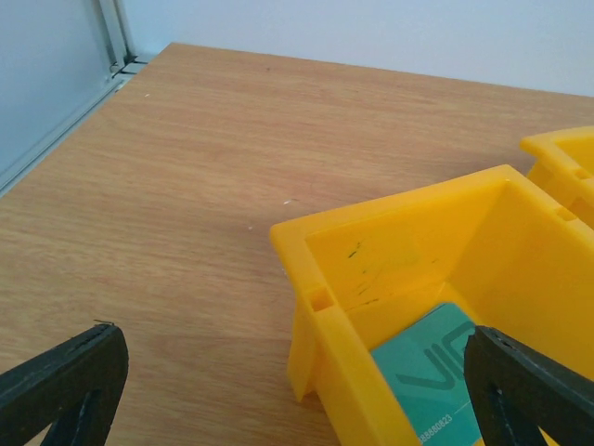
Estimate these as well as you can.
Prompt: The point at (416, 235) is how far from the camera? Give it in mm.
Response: Approximately 155 mm.

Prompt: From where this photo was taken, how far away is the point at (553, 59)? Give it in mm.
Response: Approximately 388 mm.

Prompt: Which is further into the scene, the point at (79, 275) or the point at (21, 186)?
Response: The point at (21, 186).

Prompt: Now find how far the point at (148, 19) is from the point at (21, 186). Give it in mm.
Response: Approximately 277 mm.

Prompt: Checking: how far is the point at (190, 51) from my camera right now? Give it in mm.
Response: Approximately 424 mm.

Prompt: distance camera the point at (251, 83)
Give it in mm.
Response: Approximately 377 mm.

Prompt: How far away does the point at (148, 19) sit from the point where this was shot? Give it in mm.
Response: Approximately 425 mm.

